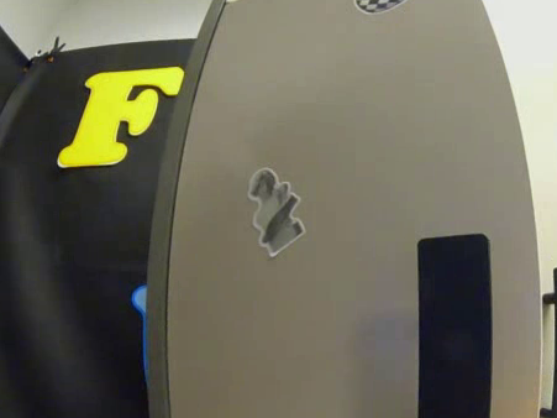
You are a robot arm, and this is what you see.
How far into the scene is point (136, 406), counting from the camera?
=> 721 mm.
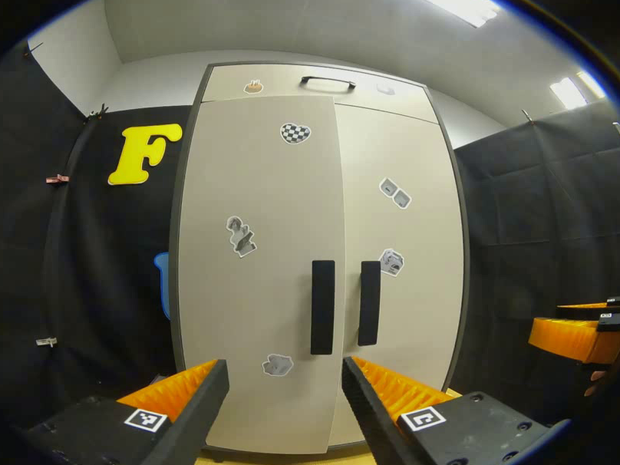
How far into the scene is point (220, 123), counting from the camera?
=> 385 mm.
